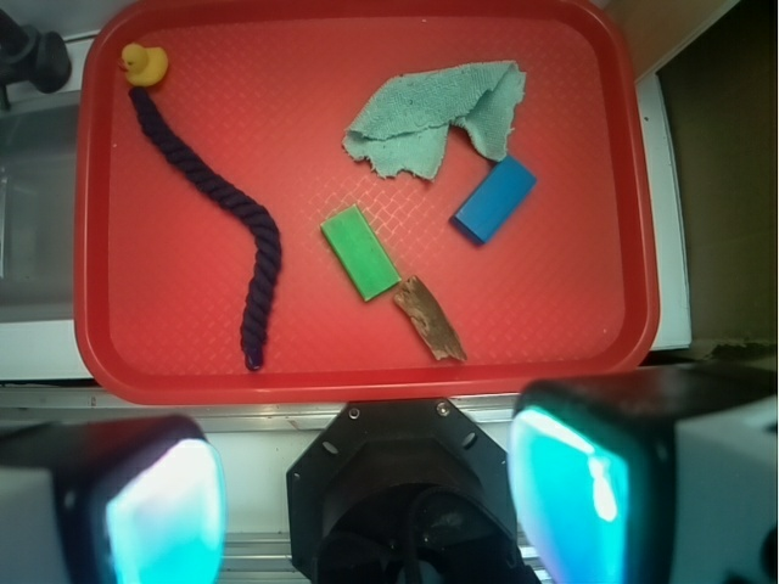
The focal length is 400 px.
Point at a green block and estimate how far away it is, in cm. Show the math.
Position in the image: (356, 243)
Opposite edges: (337, 214), (384, 291)
Size in pixels = √((384 - 337)² + (291 - 214)²) = 90 px
True size ≈ 6.4 cm
Distance from the camera = focal length · true size / size in pixels = 400 · 6.4 / 90 = 28.4 cm
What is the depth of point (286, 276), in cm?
29.1
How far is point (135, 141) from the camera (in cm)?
29.3
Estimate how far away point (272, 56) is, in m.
0.299
